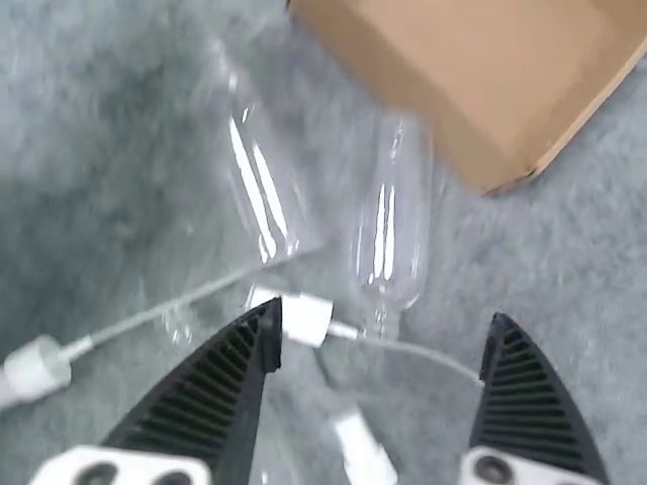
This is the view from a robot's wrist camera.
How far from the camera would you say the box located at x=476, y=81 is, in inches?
10.6
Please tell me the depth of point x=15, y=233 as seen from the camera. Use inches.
8.5
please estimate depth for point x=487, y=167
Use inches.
8.8
